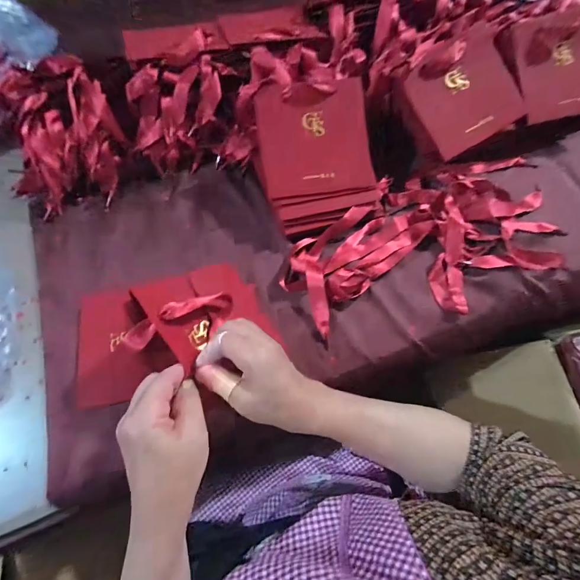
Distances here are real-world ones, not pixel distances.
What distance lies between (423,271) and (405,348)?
109 mm

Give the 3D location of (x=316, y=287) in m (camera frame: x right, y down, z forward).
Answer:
(0.033, -0.003, 0.411)

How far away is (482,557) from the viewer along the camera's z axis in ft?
0.671

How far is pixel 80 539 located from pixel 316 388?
40.1cm

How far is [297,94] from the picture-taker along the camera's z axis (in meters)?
0.427

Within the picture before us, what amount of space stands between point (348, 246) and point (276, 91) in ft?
0.715

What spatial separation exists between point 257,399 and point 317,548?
13.6 centimetres

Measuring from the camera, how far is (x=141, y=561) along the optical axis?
0.245 metres

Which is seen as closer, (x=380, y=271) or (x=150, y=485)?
(x=150, y=485)

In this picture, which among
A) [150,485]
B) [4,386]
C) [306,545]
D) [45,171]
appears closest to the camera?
[150,485]

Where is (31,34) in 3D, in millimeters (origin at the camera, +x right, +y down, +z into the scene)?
(-425, -419, 546)

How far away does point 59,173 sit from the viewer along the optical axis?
44.4 cm

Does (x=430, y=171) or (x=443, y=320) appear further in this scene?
(x=430, y=171)

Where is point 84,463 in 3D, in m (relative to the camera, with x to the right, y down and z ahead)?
(-0.228, 0.192, 0.369)

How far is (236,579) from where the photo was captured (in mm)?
257

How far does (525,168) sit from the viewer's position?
0.505 meters

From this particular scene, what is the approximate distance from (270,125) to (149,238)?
225mm

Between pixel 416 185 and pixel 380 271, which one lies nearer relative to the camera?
pixel 380 271

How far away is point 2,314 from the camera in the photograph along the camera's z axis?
420 millimetres

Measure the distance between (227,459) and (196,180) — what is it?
42.9 centimetres

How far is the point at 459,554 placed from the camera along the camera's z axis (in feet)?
0.693

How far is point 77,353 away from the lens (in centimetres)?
39.9

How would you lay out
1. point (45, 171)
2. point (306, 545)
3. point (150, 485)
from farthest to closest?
point (45, 171) → point (306, 545) → point (150, 485)
